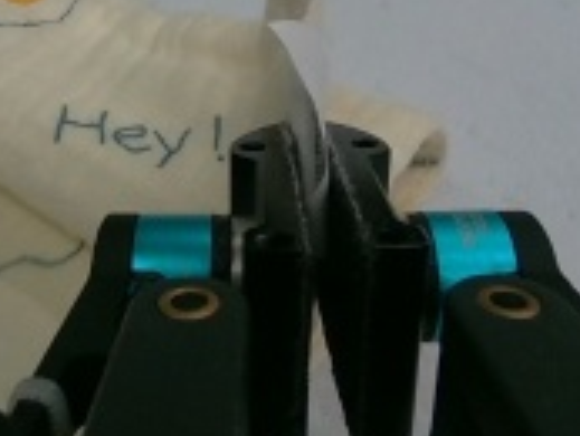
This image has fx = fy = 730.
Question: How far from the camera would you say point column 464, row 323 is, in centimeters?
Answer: 7.1 centimeters

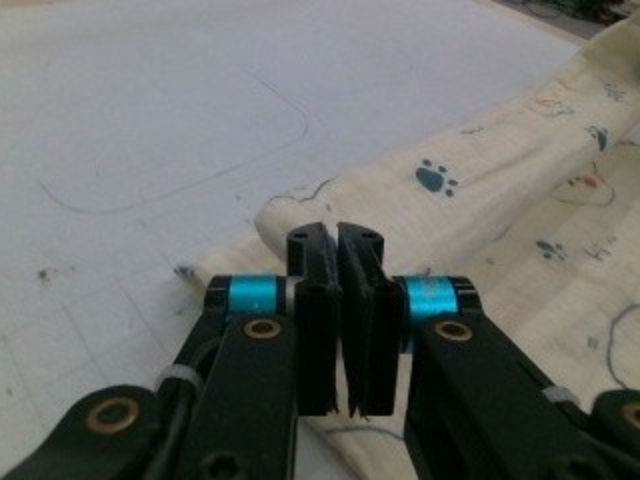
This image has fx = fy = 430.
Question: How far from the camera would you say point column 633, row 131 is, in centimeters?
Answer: 32.3 centimeters

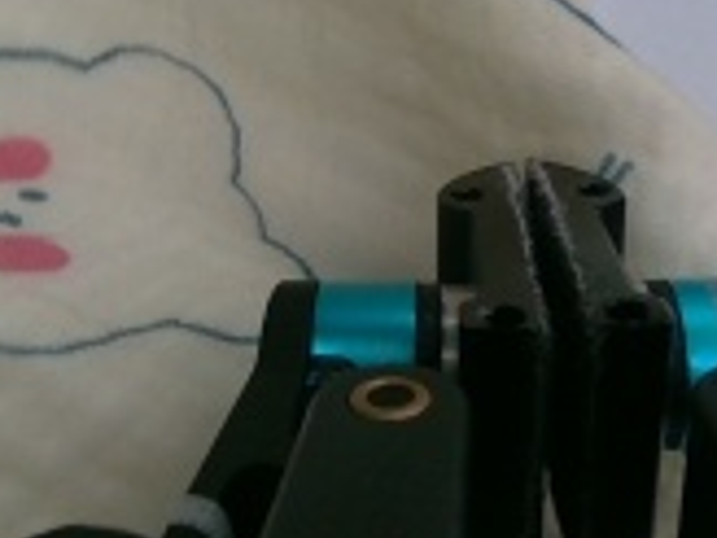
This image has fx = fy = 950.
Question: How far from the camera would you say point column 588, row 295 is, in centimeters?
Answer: 8.2 centimeters

